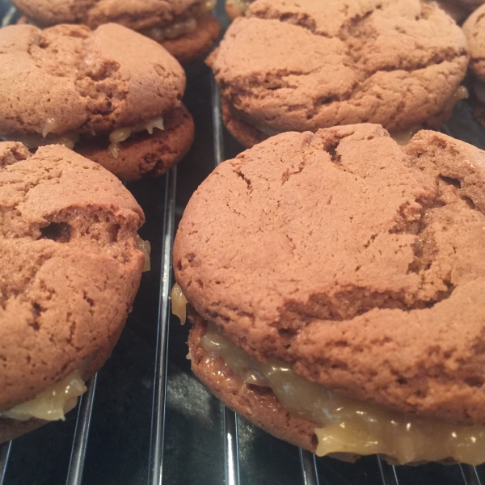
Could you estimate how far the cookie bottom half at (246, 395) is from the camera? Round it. I'd estimate 15 centimetres.
